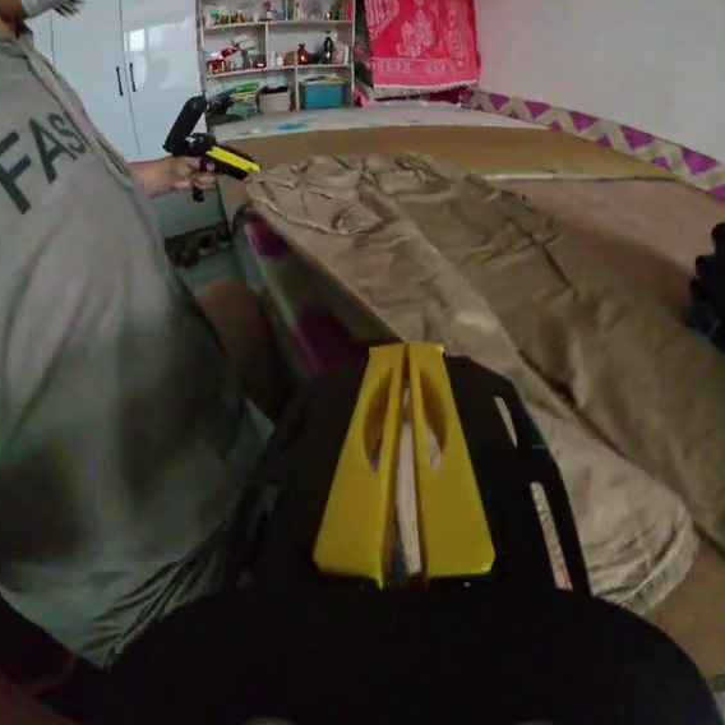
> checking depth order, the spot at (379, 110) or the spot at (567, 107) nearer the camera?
The spot at (567, 107).
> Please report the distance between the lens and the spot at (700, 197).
About 1.1 m.
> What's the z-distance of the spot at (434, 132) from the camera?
About 1.6 m.
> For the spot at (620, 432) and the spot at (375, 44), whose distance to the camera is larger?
The spot at (375, 44).
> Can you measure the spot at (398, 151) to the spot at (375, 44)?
About 1.9 m.
